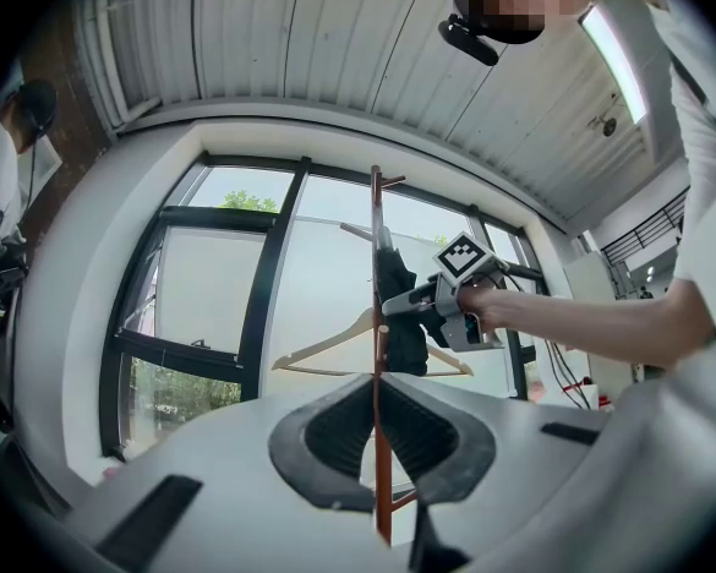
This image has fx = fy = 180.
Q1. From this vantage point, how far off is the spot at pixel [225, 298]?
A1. 87.3 cm.

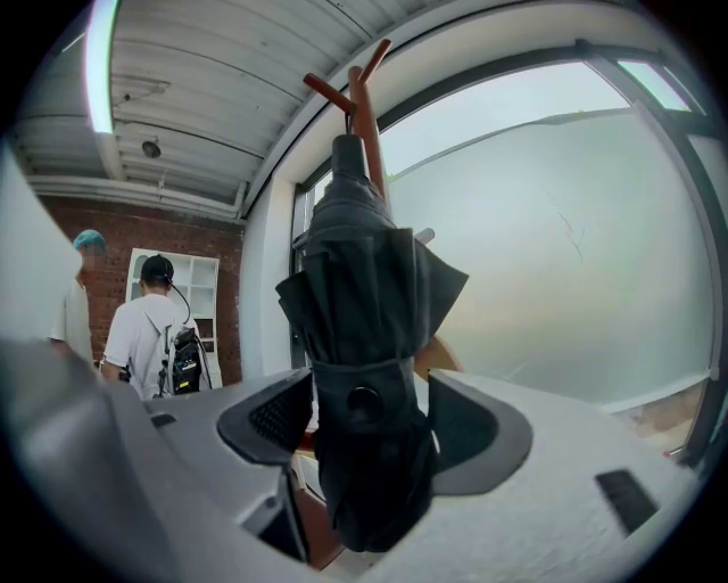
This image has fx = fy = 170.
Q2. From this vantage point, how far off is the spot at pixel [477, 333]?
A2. 59.4 cm.

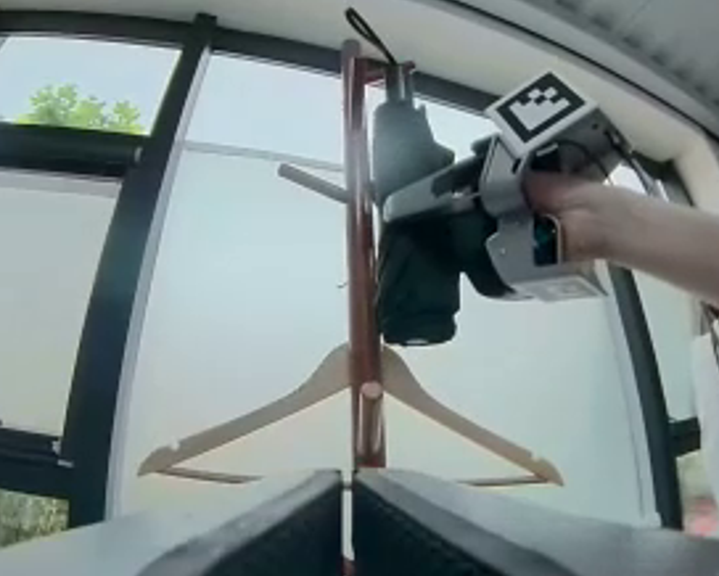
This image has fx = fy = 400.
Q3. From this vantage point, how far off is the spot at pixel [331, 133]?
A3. 129.4 cm.

